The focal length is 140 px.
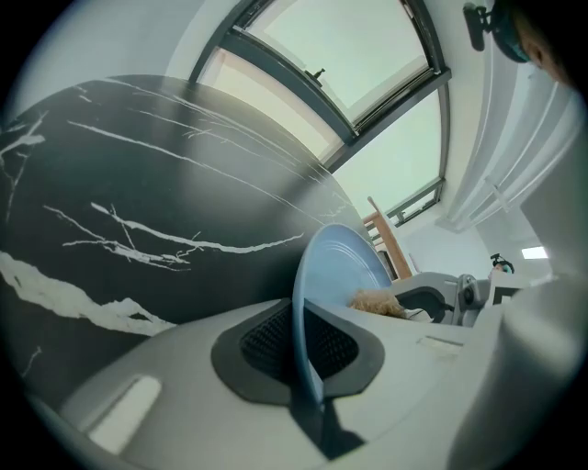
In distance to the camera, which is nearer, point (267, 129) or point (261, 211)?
point (261, 211)

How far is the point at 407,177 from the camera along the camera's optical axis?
4.327 ft

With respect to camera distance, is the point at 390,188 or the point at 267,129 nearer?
the point at 267,129

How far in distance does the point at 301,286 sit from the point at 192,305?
0.251 feet

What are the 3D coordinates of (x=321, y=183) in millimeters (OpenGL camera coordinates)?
(70, 125, -339)

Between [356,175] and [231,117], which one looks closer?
[231,117]

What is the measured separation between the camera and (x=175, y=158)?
103mm

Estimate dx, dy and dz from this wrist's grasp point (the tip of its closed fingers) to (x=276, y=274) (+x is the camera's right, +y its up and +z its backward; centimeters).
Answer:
(-2.4, 1.6, -1.2)

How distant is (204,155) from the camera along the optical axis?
0.428 feet

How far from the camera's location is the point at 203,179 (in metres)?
0.116

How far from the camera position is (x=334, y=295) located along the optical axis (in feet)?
0.476

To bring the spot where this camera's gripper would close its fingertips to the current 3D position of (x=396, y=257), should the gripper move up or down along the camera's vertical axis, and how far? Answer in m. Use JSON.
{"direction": "down", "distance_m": 0.110}

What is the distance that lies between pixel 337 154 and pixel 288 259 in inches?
36.95

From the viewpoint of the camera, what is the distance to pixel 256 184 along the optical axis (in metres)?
0.166

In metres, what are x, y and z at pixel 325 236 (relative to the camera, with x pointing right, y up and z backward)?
(0.037, -0.005, -0.158)

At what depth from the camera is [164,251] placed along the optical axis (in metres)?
0.071

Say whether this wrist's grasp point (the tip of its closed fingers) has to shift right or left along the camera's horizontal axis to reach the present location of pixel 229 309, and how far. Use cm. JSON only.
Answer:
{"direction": "left", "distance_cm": 5.1}

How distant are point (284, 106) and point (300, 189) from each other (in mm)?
657

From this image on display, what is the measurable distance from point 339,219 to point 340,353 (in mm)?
257

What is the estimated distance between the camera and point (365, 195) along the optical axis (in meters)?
1.447

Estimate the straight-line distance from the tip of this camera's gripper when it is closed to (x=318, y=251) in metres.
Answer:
0.055

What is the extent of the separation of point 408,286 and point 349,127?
0.912 meters

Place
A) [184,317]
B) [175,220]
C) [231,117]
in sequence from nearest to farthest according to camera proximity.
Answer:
[184,317] < [175,220] < [231,117]

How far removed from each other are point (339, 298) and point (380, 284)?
0.397ft

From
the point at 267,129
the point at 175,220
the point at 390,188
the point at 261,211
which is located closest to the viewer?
the point at 175,220

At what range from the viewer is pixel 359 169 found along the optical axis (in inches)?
42.69

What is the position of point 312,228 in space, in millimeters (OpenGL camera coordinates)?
(28, 6, -201)
